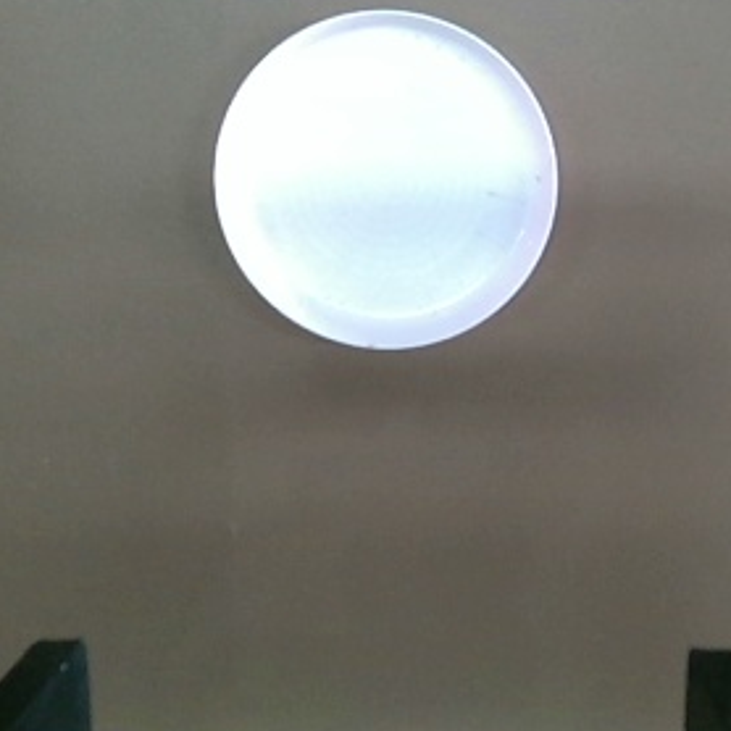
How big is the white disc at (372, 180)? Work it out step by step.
Real span ~ 18.4 cm
Edges: (216, 180), (556, 180)
Span in the image = 556 - 216 = 340 px
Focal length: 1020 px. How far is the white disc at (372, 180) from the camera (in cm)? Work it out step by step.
Depth = focal length * real span / span in the image = 1020 * 18.4 / 340 = 55.2 cm
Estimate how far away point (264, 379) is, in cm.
59.8
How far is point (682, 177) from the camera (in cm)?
57.2
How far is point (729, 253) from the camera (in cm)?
58.5
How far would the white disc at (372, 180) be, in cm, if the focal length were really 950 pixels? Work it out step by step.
Depth = focal length * real span / span in the image = 950 * 18.4 / 340 = 51.4 cm
